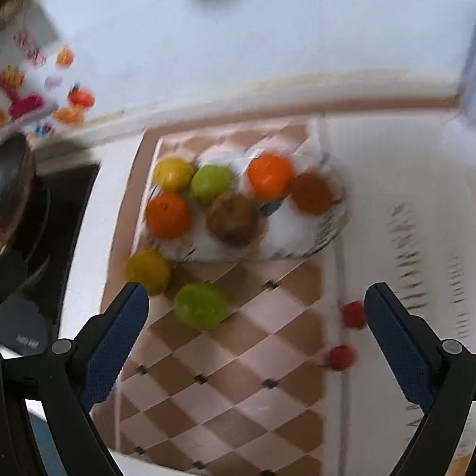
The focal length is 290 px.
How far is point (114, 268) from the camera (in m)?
0.40
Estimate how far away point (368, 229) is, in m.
0.35
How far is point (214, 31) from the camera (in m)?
0.37
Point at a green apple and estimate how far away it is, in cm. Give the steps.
Pixel: (211, 181)
Edge pixels: (191, 194), (230, 169)
Size in pixels = √((230 - 191)² + (194 - 169)²) = 46 px
Physical size ≈ 6.2 cm
Depth = focal length · physical size / size in pixels = 290 · 6.2 / 46 = 39.1 cm
